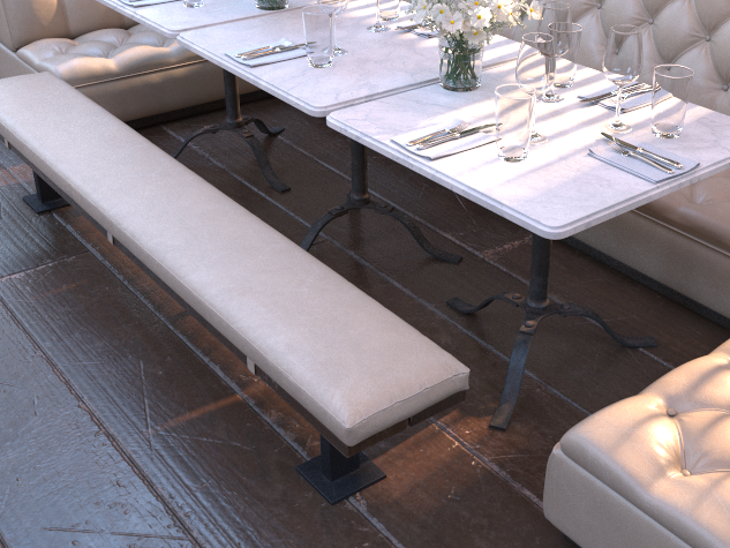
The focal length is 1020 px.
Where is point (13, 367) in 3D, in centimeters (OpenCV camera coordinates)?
(-92, 24, 278)

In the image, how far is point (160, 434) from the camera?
8.27ft

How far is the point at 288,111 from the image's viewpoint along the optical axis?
4.37m

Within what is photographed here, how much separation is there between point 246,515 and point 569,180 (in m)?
1.01

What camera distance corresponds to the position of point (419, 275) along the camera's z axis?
10.3 feet

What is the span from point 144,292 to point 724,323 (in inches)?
66.7

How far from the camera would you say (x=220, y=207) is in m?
2.69

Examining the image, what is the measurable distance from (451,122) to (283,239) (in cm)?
50

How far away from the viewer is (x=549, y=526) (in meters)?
2.21

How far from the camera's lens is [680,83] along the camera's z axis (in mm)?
2258

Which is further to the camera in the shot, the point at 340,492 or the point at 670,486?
the point at 340,492

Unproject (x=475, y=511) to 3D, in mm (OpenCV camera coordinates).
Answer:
(244, 521, 2258)

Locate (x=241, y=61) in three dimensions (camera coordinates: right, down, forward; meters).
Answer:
(-0.34, -0.59, 2.84)

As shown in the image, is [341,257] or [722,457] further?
[341,257]

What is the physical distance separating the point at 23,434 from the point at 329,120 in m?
1.05

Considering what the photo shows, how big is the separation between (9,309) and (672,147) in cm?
192

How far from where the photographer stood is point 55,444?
8.20 ft

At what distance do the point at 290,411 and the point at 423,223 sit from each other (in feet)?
3.57

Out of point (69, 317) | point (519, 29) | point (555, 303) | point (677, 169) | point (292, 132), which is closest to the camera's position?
point (677, 169)

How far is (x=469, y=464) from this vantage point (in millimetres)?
2392

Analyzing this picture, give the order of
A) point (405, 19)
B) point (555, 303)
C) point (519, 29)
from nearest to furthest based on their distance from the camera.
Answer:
point (555, 303) < point (405, 19) < point (519, 29)

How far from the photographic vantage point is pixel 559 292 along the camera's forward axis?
120 inches

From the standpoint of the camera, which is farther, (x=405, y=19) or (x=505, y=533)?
(x=405, y=19)
